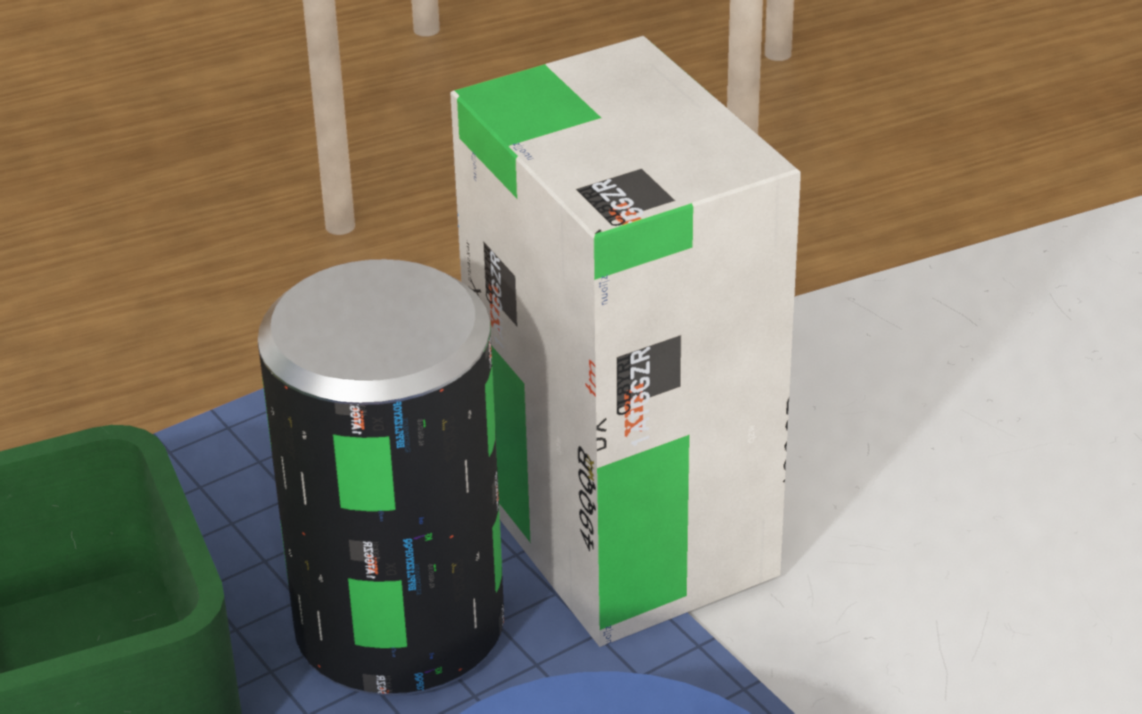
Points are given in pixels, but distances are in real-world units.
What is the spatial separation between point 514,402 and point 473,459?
61 mm

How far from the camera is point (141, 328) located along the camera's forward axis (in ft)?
6.797

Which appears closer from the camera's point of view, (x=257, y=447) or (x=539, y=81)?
(x=539, y=81)

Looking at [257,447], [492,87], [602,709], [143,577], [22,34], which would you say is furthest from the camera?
[22,34]

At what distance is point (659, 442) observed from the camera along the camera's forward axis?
682 mm

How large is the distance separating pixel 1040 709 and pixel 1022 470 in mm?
112

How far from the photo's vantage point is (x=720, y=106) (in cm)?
67.7

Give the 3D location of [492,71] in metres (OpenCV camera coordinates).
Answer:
(-0.083, -0.299, 2.419)

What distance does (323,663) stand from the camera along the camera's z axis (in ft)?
2.305

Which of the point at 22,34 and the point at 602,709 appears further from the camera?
the point at 22,34

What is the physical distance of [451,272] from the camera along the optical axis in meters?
2.132

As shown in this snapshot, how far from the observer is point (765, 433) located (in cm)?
70.3

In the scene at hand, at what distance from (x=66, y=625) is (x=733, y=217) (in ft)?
0.829

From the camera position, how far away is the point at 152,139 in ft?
7.628

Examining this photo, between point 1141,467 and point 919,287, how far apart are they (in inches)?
4.86

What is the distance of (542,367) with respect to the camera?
2.261 ft

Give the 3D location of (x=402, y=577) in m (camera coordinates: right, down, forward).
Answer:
(-0.049, 0.064, 0.671)
